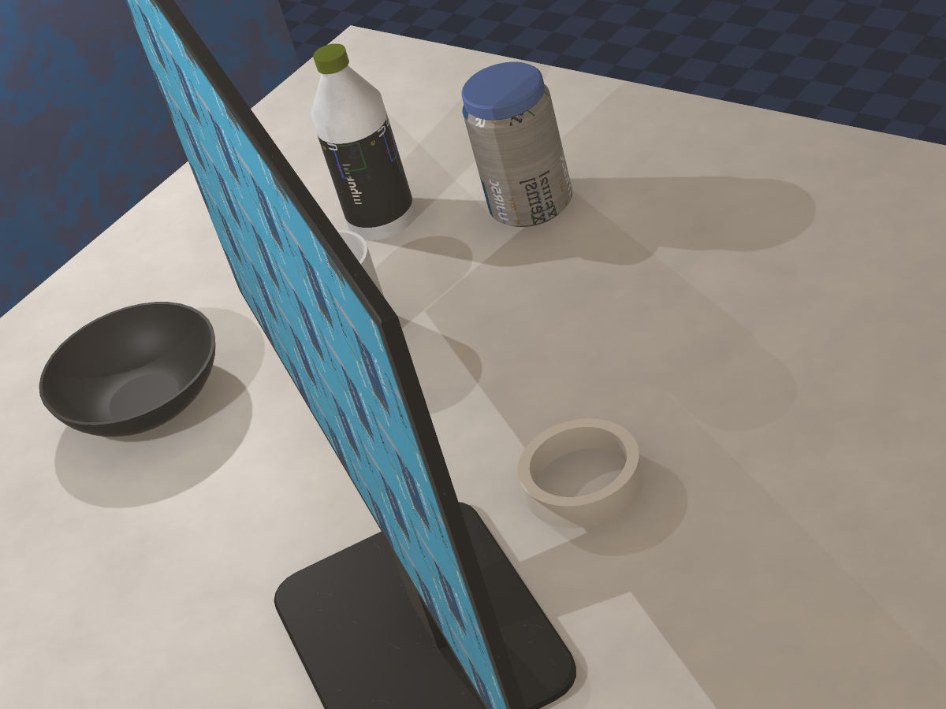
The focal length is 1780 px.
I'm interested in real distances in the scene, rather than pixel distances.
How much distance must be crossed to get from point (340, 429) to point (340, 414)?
1.88 inches

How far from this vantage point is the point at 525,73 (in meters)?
1.593

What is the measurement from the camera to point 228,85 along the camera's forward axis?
3.110 ft

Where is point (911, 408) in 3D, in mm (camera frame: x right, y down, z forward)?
(336, 41, 1361)

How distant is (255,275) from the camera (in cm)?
122.5

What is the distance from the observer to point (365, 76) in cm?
192.2

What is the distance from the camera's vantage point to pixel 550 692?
1.220 metres

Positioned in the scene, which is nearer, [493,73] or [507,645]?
[507,645]

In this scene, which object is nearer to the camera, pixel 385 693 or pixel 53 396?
pixel 385 693

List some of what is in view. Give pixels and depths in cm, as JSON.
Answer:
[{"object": "jar", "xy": [516, 144], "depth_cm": 158.3}, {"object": "bottle", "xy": [359, 149], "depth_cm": 162.2}]

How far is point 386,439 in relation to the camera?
3.025 feet

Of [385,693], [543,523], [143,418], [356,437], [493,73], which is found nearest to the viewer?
[356,437]

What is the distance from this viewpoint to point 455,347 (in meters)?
1.540

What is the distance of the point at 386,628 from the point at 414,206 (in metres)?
0.532

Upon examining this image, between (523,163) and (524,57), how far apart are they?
1.676 meters

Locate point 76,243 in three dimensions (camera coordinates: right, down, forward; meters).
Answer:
(-0.434, -0.121, 1.942)

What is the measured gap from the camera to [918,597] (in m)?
1.223

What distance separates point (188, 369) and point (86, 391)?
93 mm
